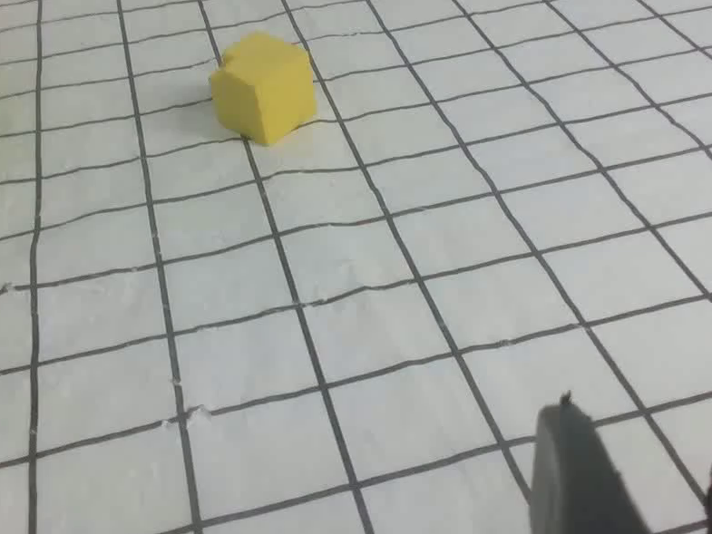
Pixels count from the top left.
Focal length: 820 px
Prompt: Tell me the distance from the viewpoint to the spot at column 161, row 215. Use meters.
Response: Roughly 0.358 metres.

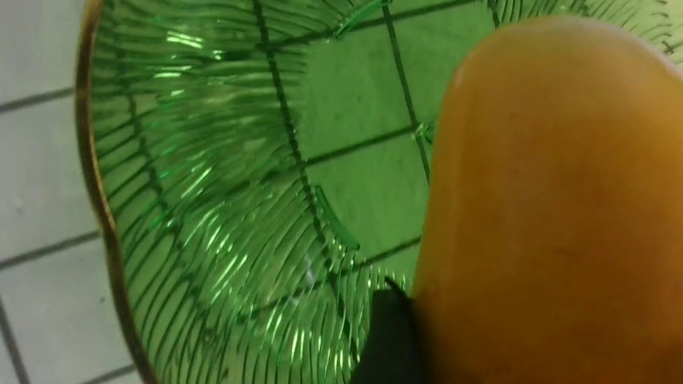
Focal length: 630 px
Prompt: Tell me the distance from the viewpoint to the spot at column 1, row 37. Use meters.
Response: Roughly 0.208 metres.

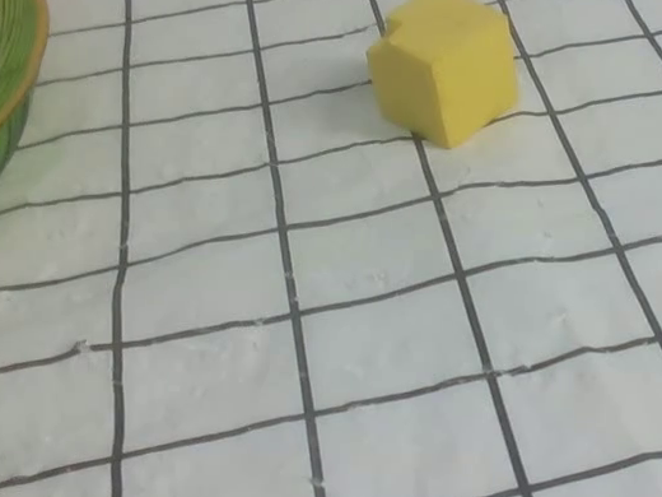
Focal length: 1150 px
Prompt: Tell me the distance from the viewpoint to the spot at column 525, row 380. Use meters.
Response: Roughly 0.305 metres.

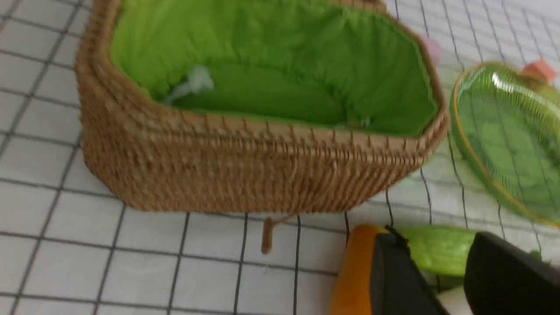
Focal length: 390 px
Prompt: Tell me the distance from the viewpoint to the spot at column 331, row 157. Use meters.
Response: Roughly 0.274 metres.

